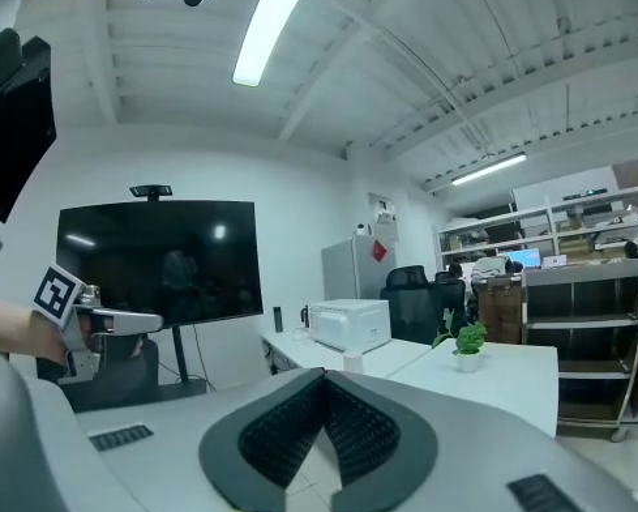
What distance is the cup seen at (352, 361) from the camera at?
72.9 centimeters.
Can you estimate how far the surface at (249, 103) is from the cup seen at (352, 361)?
226.2 centimeters.
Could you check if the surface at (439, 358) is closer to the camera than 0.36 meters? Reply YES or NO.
NO.
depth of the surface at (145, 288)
84.7 centimeters.
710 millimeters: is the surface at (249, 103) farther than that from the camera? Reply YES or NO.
YES.
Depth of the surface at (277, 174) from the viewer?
196.6 centimeters.
